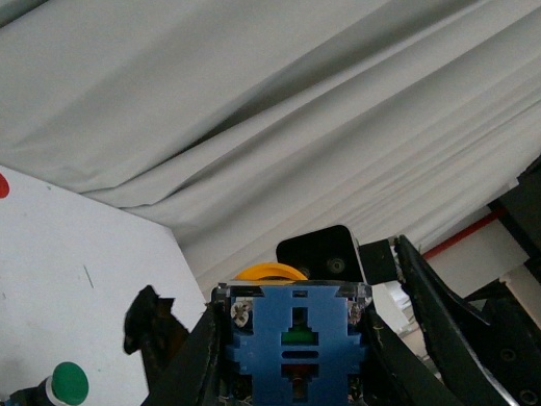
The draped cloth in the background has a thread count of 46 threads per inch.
Input: Which object, point (214, 362) or point (381, 18), has more distance to the camera?
Output: Point (381, 18) is further away.
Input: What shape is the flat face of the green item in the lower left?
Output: round
Input: From the camera, how far is point (336, 19)? No need to be exact.
Output: 57 centimetres or so.
Input: how far away is point (258, 375) from the pale curtain at (278, 92)
No need to be exact.
Output: roughly 64 centimetres
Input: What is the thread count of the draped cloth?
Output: 46 threads per inch
Input: Identify the one closer to the camera: point (0, 176) or the pale curtain at (278, 92).
Output: Looks like point (0, 176).
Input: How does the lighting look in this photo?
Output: The light is rather dim and soft, leaving the black parts at the bottom very dark.
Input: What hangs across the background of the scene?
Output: a draped pale cloth
